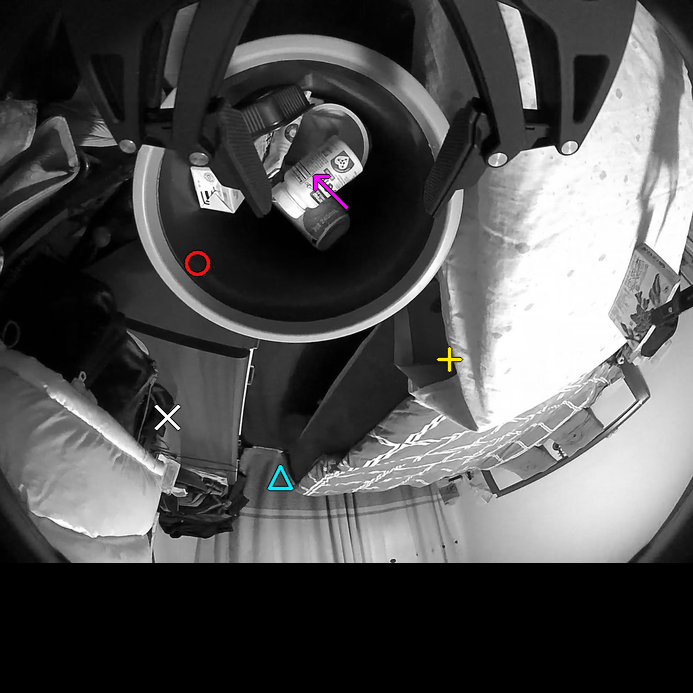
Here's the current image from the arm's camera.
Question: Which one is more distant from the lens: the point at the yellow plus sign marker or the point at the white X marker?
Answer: the point at the white X marker

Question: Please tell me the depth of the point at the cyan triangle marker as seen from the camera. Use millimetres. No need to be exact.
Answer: 2029 mm

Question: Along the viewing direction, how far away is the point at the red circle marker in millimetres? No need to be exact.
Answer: 202 mm

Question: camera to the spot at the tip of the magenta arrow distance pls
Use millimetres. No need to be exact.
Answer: 226 mm

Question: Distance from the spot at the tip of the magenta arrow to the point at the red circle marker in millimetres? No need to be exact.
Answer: 129 mm

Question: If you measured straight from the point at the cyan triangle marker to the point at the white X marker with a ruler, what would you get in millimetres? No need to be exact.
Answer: 2112 mm

